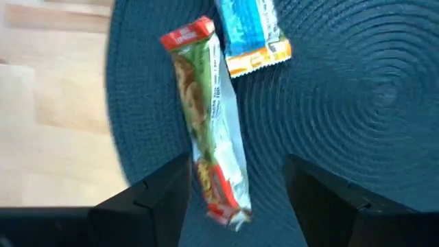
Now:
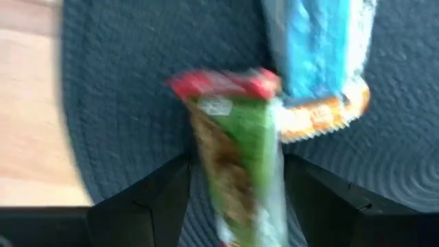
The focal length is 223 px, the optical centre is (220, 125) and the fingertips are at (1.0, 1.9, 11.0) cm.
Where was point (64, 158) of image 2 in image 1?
[102, 112]
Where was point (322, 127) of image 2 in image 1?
[257, 65]
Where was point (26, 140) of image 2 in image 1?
[80, 99]
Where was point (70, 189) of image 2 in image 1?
[105, 137]
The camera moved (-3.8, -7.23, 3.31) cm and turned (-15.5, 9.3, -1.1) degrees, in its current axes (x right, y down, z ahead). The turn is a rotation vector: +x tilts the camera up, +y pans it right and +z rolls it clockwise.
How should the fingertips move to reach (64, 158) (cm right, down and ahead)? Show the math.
Match in image 1: (102, 112)
Lens distortion: small
Corrected for the turn = (102, 112) rotated by (15.5, -9.3, 1.1) degrees = (42, 40)
Disparity in y = 40 - 158 = -118 px
Pixels from centre = 40 - 125 = -85 px
Depth = (focal length × move down - pixels from centre × move ahead) / disparity = (223 × (-7.23) - (-85) × 3.31) / (-118) = (-1612.29 - (-281.35)) / (-118) = -1330.94 / (-118) = 11.3 cm
Right of the camera ≈ -8.1 cm
Down from the camera ≈ 1.7 cm
Offset = (right, down, depth) - fingertips = (-8.1, 1.7, 11.3) - (1.0, 1.9, 11.0) = (-9.1, -0.2, 0.3) cm
Is that point where the fingertips would close? no
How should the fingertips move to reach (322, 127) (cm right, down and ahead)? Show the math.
Match in image 1: (257, 65)
Lens distortion: small
Corrected for the turn = (257, 65) rotated by (15.5, -9.3, 1.1) degrees = (224, -5)
Disparity in y = -5 - 127 = -132 px
Pixels from centre = -5 - 125 = -130 px
Depth = (focal length × move down - pixels from centre × move ahead) / disparity = (223 × (-7.23) - (-130) × 3.31) / (-132) = (-1612.29 - (-430.3)) / (-132) = -1181.99 / (-132) = 9.0 cm
Right of the camera = (x - centre x) × depth / focal length = (322 - 220) × 9.0 / 223 = 4.1 cm
Down from the camera = (y - centre y) × depth / focal length = (127 - 125) × 9.0 / 223 = 0.1 cm
Offset = (right, down, depth) - fingertips = (4.1, 0.1, 9.0) - (1.0, 1.9, 11.0) = (3.1, -1.8, -2.0) cm
Is that point where the fingertips would close? no
